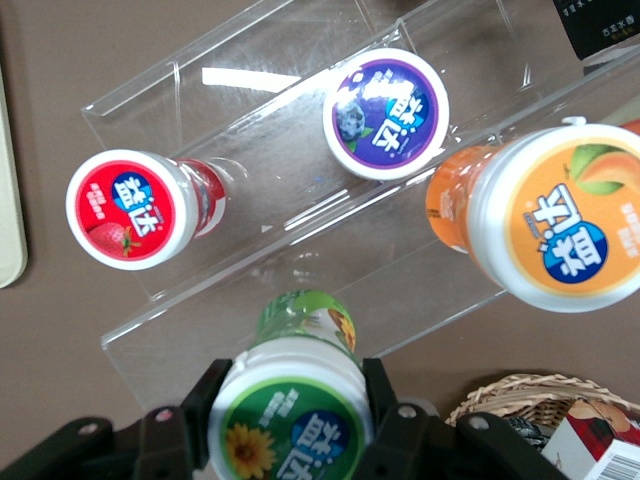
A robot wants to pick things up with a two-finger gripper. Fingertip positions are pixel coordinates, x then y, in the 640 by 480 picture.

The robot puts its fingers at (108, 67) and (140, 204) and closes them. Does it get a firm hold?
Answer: No

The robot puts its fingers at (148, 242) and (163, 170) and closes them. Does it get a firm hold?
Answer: No

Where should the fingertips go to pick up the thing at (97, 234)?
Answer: [[139, 131], [170, 277]]

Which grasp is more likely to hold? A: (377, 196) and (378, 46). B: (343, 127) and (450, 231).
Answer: A

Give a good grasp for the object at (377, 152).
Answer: [[318, 73], [436, 172]]

